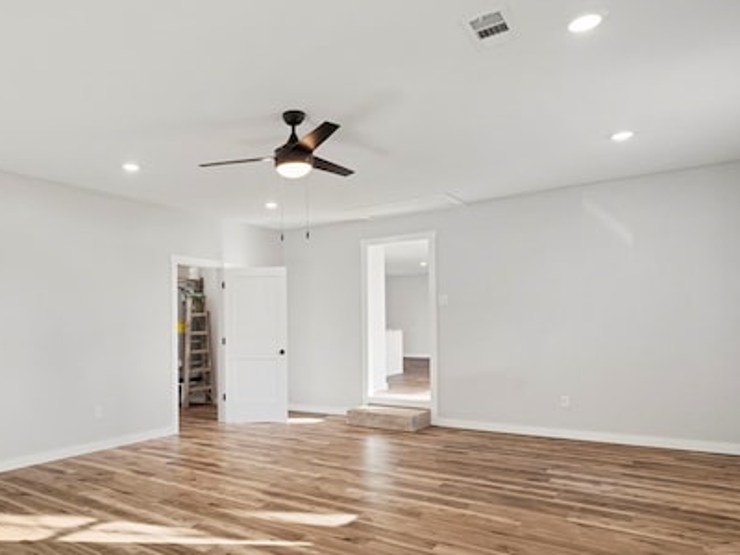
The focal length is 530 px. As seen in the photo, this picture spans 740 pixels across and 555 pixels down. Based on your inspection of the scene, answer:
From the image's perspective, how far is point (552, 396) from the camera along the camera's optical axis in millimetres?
6337

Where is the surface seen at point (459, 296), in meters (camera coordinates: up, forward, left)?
(-0.27, 6.92, -1.07)

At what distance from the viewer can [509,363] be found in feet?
21.5

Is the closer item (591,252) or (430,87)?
(430,87)

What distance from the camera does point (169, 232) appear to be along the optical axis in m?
6.31

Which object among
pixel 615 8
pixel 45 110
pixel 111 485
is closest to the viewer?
pixel 615 8

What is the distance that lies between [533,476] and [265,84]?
3768 mm

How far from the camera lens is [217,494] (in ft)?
12.6

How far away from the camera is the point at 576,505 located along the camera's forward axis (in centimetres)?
391

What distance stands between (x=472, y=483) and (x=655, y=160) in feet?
11.4

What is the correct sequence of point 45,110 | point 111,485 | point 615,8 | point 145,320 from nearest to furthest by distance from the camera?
1. point 615,8
2. point 45,110
3. point 111,485
4. point 145,320

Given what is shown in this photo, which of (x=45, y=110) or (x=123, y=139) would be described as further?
(x=123, y=139)

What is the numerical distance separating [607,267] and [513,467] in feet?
8.28

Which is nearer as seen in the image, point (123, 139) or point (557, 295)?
point (123, 139)

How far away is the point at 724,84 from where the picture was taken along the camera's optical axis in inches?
153

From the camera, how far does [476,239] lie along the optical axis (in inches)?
270

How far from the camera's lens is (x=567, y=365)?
20.6 ft

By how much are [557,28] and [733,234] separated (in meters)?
3.82

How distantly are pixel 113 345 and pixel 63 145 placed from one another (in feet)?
7.73

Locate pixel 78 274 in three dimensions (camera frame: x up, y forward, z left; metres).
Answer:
(0.03, 5.15, 3.07)

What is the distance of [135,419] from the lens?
18.5 feet

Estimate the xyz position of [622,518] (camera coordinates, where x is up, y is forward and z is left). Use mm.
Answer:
(-1602, 3679, -1627)

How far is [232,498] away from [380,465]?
155 cm
